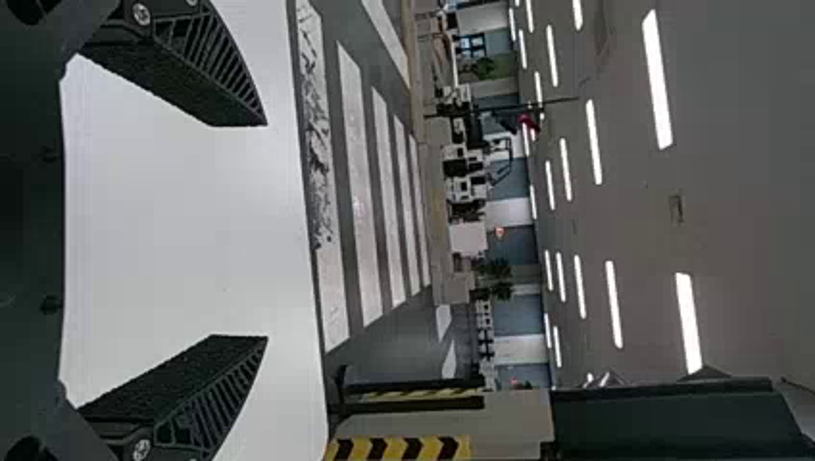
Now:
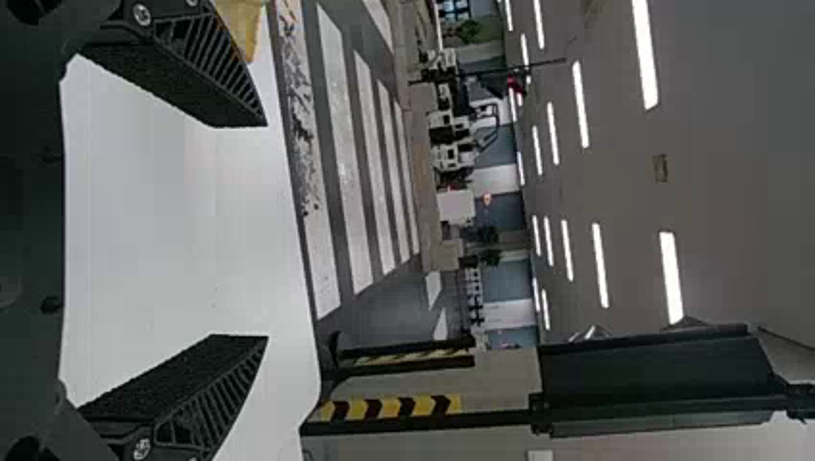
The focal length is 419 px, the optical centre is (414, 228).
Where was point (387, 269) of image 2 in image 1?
[397, 301]
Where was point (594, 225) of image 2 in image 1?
[608, 263]
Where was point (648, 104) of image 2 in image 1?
[662, 144]
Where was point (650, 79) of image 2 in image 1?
[664, 121]
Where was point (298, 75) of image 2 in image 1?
[317, 110]
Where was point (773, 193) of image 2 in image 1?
[793, 238]
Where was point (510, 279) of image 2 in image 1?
[521, 313]
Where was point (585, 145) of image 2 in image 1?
[598, 181]
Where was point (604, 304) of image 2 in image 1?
[618, 344]
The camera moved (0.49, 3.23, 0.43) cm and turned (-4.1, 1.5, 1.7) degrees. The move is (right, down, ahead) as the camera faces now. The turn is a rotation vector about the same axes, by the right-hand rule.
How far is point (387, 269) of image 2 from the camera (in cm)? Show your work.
In image 1: (397, 301)
Lens distortion: small
With the camera's turn undone = (397, 301) rotated by (4.1, -1.5, -1.7) degrees = (388, 271)
Disparity in y = 271 - 269 = 2 px, too small to triangulate
Estimated depth ≈ 430.1 cm
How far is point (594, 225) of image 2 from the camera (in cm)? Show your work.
In image 1: (608, 263)
Lens distortion: small
With the camera's turn undone = (608, 263) rotated by (4.1, -1.5, -1.7) degrees = (595, 227)
Disparity in y = 227 - 225 = 2 px, too small to triangulate
Estimated depth ≈ 615.4 cm
